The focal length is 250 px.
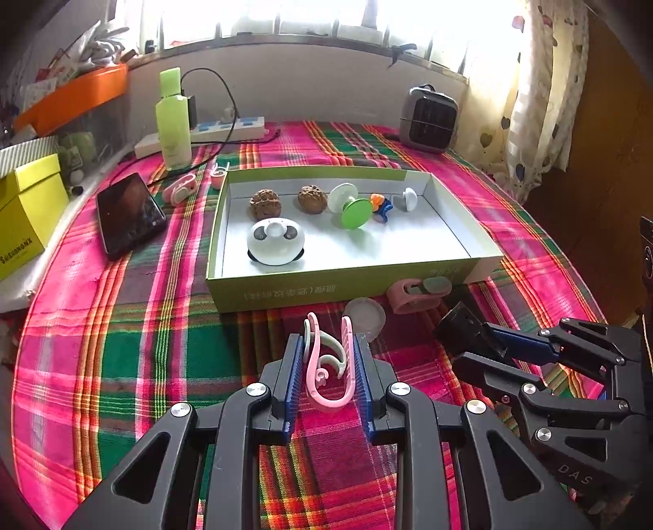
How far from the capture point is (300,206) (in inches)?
9.74

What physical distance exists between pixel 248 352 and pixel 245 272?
0.065m

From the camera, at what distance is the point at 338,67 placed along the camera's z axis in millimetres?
451

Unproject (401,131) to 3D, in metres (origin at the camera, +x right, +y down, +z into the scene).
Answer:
(0.149, -0.290, 0.422)

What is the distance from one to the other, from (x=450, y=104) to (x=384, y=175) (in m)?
0.295

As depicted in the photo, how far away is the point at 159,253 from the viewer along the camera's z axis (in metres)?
0.189

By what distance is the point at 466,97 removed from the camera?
1.780 ft

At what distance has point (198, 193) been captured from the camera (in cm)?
25.3

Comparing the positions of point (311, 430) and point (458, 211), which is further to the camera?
point (458, 211)

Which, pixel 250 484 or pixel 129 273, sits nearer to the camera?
pixel 250 484

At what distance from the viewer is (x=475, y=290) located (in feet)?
0.665

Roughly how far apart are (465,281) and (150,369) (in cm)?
25.8

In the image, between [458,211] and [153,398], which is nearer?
[153,398]

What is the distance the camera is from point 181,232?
21.1cm

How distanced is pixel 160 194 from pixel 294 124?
338mm

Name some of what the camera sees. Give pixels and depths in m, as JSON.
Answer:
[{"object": "phone", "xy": [128, 215], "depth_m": 0.205}, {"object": "green bottle", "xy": [174, 120], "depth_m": 0.243}]

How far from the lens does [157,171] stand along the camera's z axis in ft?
0.959

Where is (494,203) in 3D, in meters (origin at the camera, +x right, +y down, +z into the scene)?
(0.279, -0.123, 0.338)
